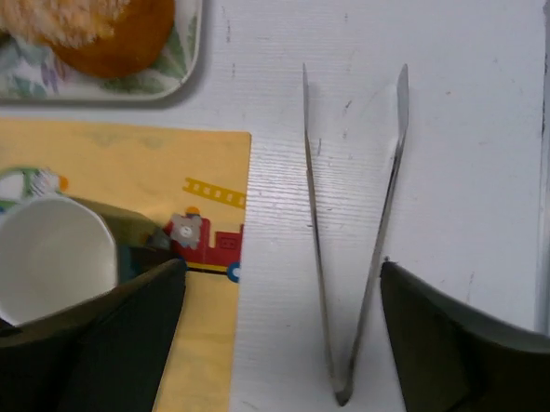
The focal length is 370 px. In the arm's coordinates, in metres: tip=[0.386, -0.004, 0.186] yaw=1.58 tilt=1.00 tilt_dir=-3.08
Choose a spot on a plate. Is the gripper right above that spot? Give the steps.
Plate: at (32, 73)
Going straight down, the gripper lands at: (308, 269)
Gap right in the image: about -0.267 m
Gap up in the image: about 0.186 m
Image right, in the arm's axes = (cos(yaw), sin(yaw)) = (cos(1.58), sin(1.58)) = (-0.009, 1.000)
Image up, in the arm's axes = (-sin(yaw), cos(yaw)) = (-1.000, -0.009)
Move = gap right * image right + gap up * image up = -0.267 * (-0.009, 1.000) + 0.186 * (-1.000, -0.009) = (-0.184, -0.269) m
New position = tip + move = (0.386, -0.004) + (-0.184, -0.269) = (0.202, -0.273) m
Distance to move = sqrt((-0.184)^2 + (-0.269)^2) = 0.326 m
Lined up (within 0.02 m)? 0.326 >= 0.02, so no
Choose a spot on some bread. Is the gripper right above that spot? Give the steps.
Bread: at (104, 37)
Going straight down, the gripper lands at: (308, 269)
Gap right in the image: about -0.147 m
Gap up in the image: about 0.170 m
Image right, in the arm's axes = (cos(yaw), sin(yaw)) = (cos(1.58), sin(1.58)) = (-0.009, 1.000)
Image up, in the arm's axes = (-sin(yaw), cos(yaw)) = (-1.000, -0.009)
Move = gap right * image right + gap up * image up = -0.147 * (-0.009, 1.000) + 0.170 * (-1.000, -0.009) = (-0.169, -0.149) m
New position = tip + move = (0.386, -0.004) + (-0.169, -0.149) = (0.217, -0.153) m
Distance to move = sqrt((-0.169)^2 + (-0.149)^2) = 0.225 m
Lined up (within 0.02 m)? 0.225 >= 0.02, so no
